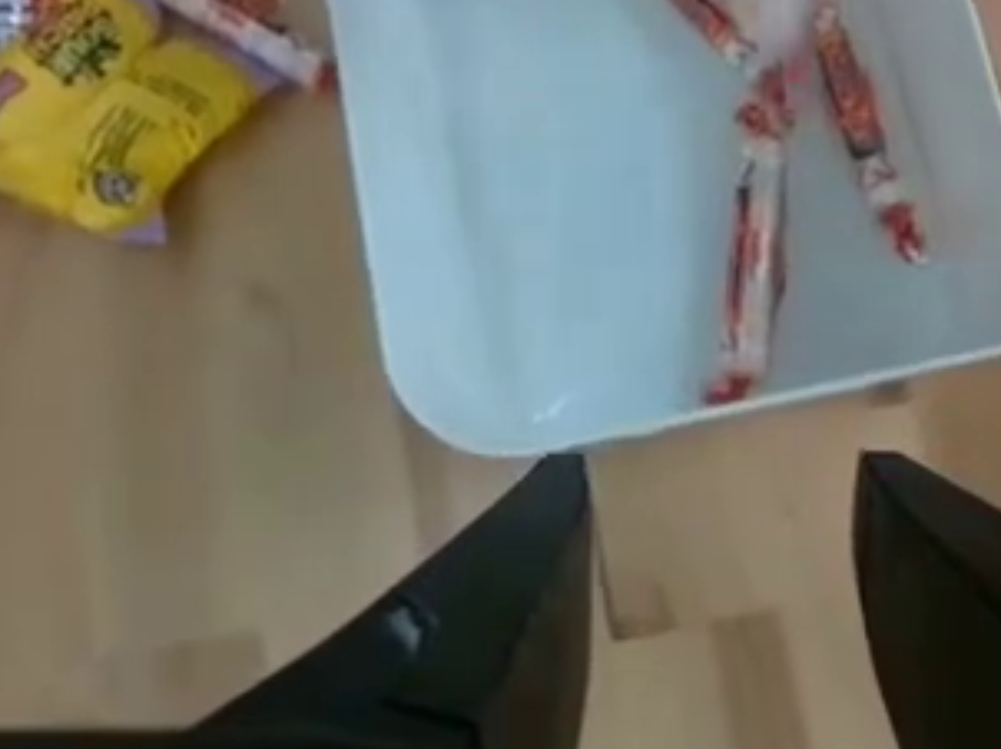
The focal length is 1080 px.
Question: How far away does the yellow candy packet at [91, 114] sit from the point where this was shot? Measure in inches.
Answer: 10.8 in

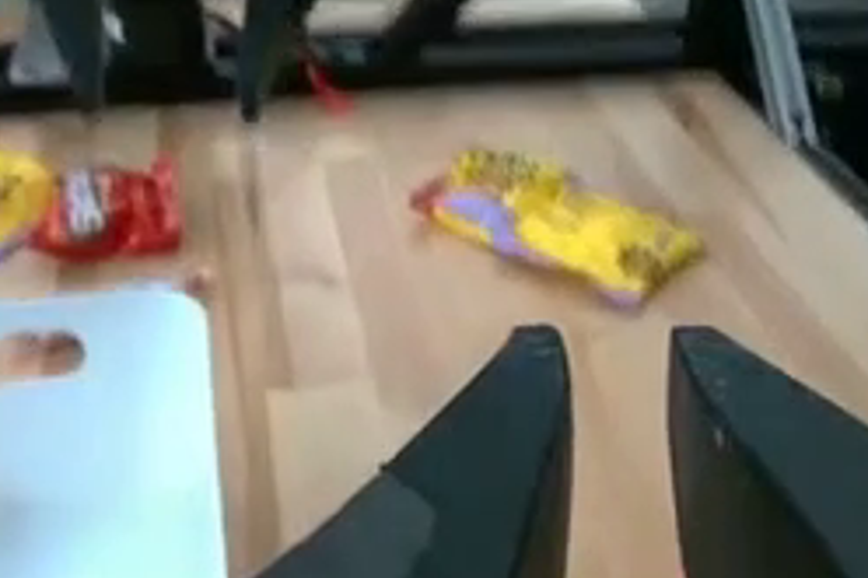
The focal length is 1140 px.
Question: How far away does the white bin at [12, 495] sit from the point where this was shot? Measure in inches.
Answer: 15.1 in

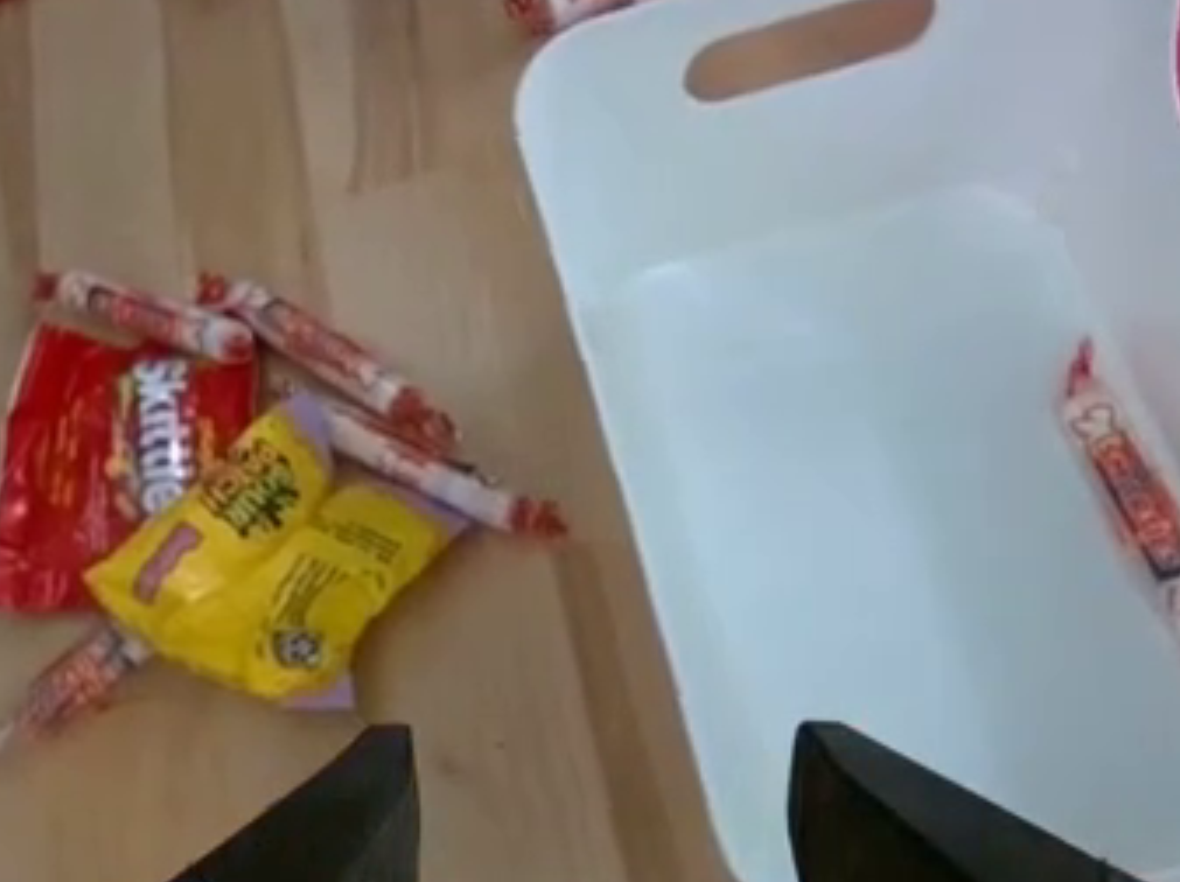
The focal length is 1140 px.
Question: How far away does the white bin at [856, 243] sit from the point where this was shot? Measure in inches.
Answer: 11.7 in

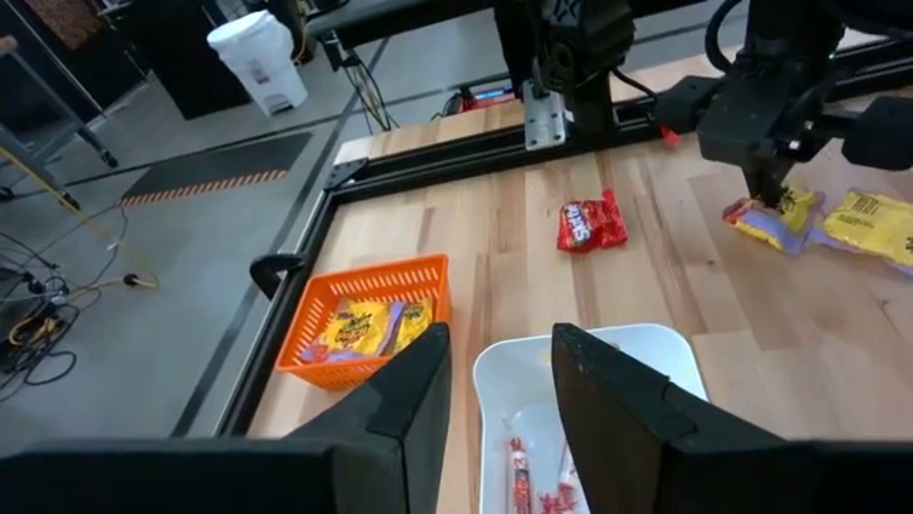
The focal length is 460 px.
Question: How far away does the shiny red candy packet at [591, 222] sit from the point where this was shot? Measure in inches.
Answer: 18.3 in

